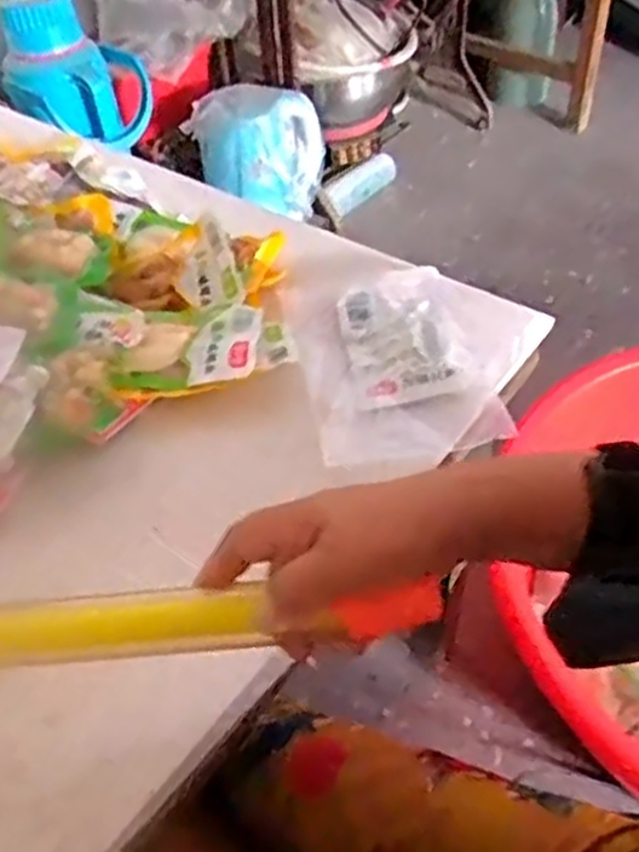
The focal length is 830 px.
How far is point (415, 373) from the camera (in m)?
0.603
